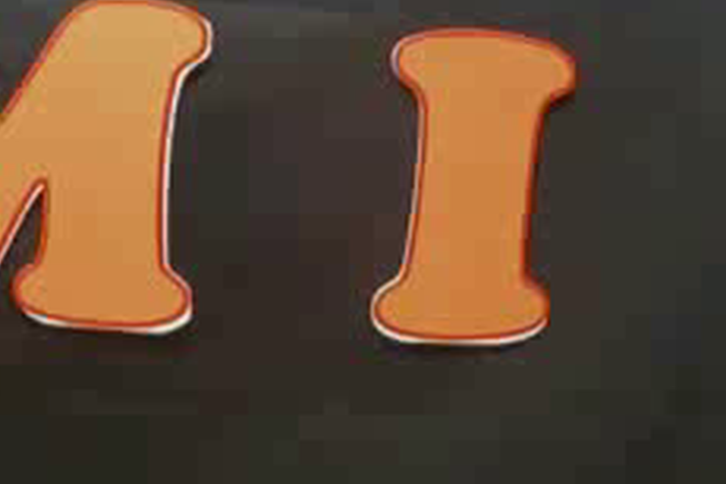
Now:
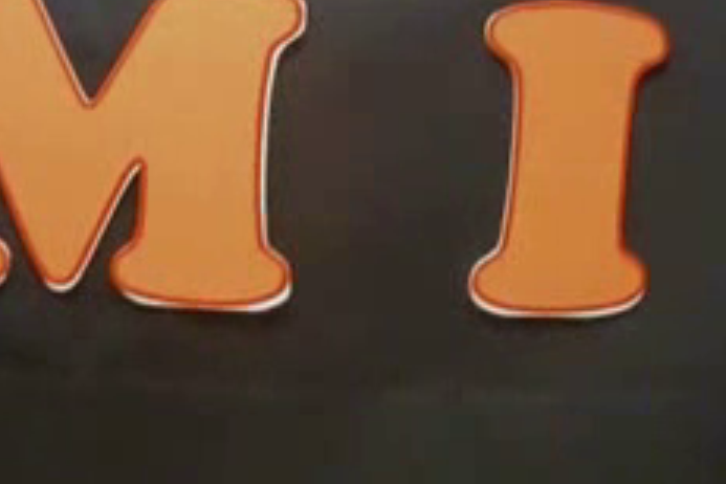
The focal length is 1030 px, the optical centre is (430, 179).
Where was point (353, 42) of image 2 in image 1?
[258, 66]
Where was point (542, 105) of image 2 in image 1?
[447, 132]
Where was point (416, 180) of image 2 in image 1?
[319, 206]
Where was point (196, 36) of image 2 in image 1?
[102, 56]
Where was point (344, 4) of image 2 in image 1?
[251, 28]
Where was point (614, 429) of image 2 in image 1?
[512, 455]
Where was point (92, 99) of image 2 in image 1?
out of view
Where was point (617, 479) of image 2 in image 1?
out of view
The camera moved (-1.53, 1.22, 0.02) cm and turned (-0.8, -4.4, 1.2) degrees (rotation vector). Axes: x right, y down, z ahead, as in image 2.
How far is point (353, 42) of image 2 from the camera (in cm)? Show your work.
Same point in image 1: (258, 66)
Lens distortion: too large to triangulate
Depth ~ 81.0 cm
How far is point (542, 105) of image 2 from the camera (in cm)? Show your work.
Same point in image 1: (447, 132)
Lens distortion: too large to triangulate
Depth ~ 81.8 cm
